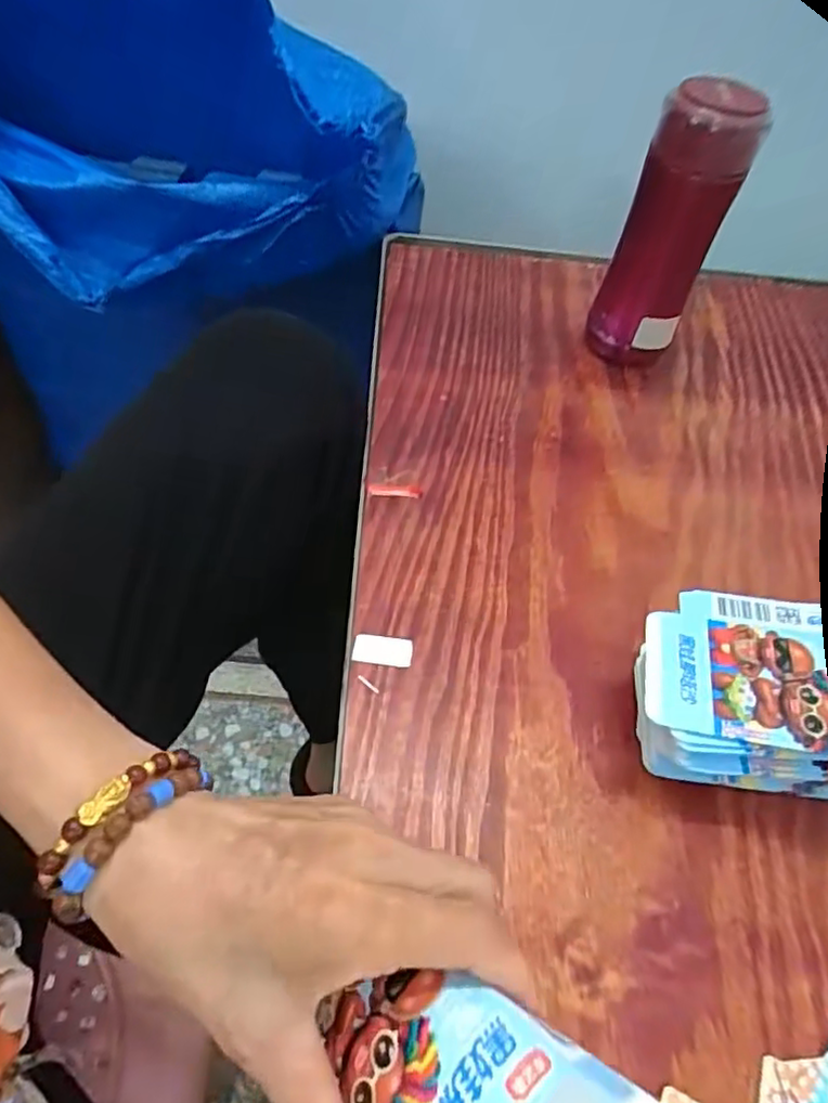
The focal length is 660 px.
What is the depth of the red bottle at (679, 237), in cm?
48.2
